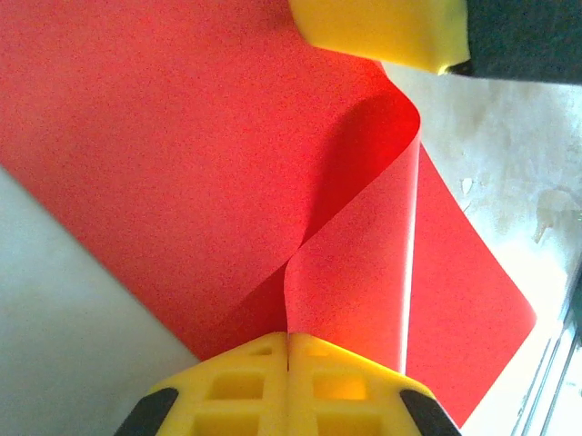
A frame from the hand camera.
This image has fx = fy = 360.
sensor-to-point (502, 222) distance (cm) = 17.9
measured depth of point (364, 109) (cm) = 10.8
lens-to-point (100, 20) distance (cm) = 6.6
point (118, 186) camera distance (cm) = 7.0
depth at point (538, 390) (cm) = 22.4
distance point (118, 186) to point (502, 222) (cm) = 17.9
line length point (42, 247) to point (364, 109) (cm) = 8.9
